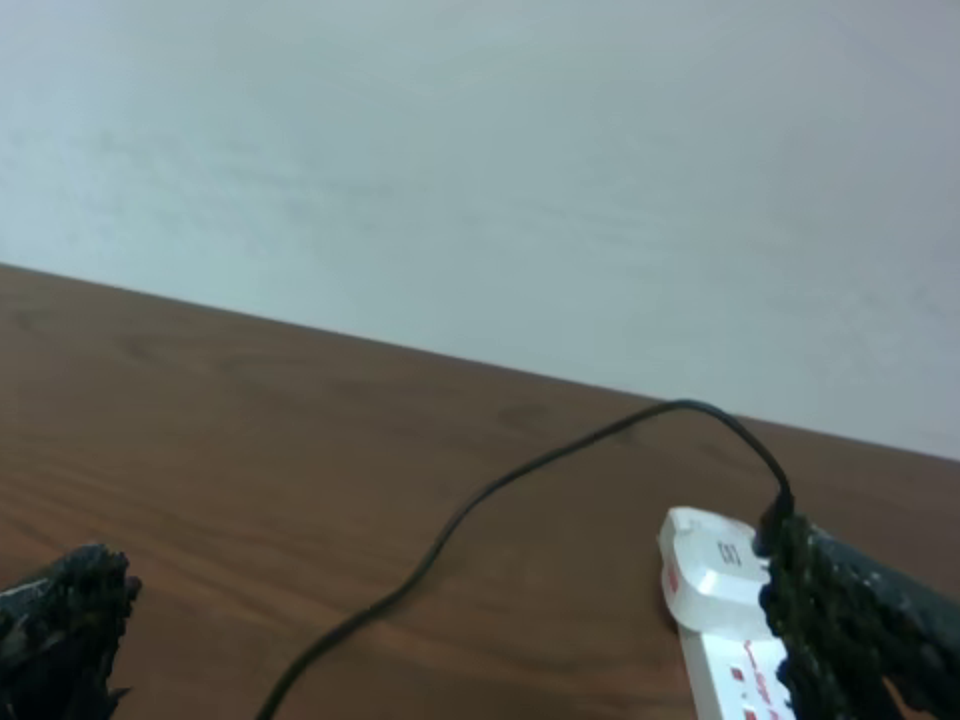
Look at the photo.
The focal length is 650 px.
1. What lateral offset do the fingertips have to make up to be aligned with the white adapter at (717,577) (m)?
right 0.140
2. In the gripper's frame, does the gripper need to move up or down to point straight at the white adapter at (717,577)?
down
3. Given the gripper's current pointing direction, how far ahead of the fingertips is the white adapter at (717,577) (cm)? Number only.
17.2
